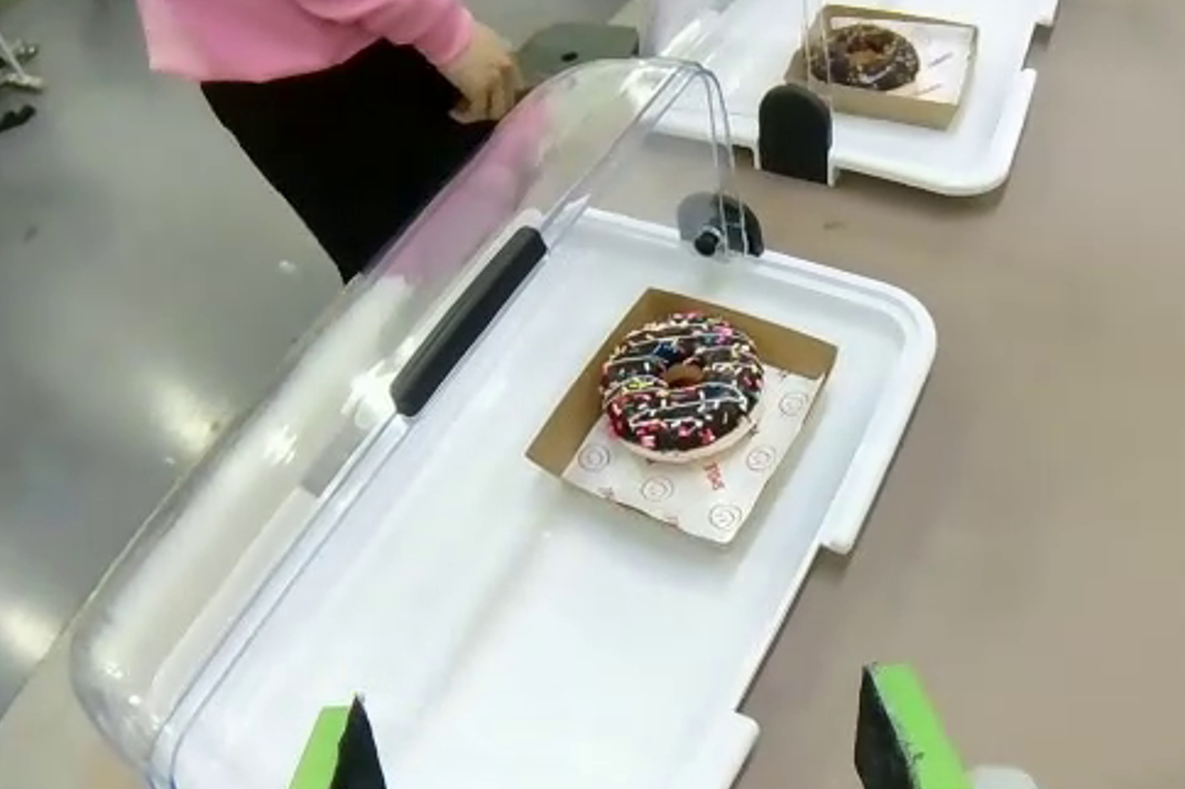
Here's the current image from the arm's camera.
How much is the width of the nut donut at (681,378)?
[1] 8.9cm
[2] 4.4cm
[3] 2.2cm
[1]
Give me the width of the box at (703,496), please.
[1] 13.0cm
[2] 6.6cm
[1]
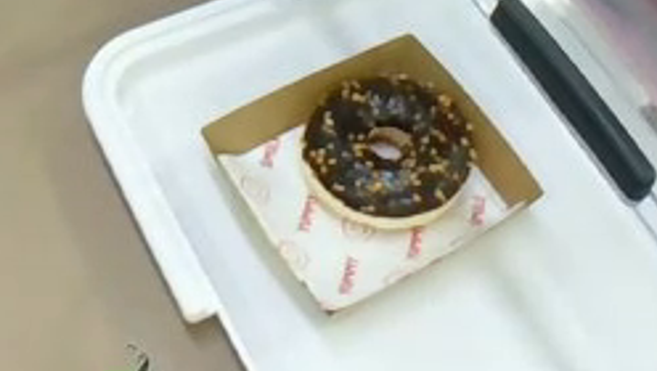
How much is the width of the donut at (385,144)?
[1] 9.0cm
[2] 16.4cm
[1]
